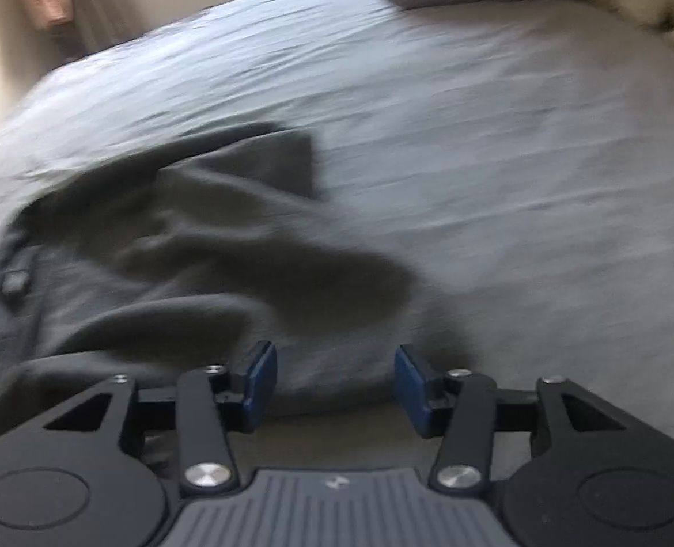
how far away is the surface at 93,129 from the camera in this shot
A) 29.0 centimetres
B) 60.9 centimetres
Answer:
B
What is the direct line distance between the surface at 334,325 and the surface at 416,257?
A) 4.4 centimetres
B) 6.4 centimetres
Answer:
B
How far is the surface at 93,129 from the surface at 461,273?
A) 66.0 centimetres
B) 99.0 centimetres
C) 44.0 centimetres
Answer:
A
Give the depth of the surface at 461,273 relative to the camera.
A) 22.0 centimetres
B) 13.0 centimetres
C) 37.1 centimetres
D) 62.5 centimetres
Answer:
A
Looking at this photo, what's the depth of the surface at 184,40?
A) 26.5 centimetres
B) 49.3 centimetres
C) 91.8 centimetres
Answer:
C
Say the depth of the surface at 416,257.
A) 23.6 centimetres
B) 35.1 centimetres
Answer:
A
